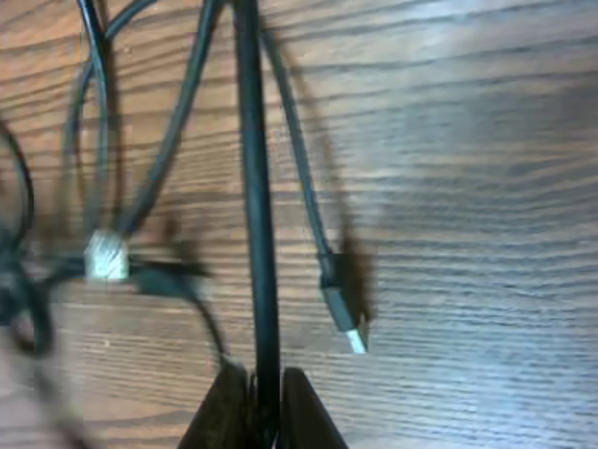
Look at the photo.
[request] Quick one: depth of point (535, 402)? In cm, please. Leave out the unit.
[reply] 15.3
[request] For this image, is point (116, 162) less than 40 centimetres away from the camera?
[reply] yes
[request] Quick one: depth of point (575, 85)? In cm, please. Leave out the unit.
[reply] 12.4
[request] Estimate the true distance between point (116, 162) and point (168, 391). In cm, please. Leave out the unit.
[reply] 9.8
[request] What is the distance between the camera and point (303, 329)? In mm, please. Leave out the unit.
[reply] 176
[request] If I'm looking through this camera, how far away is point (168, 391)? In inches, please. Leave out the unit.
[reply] 8.3
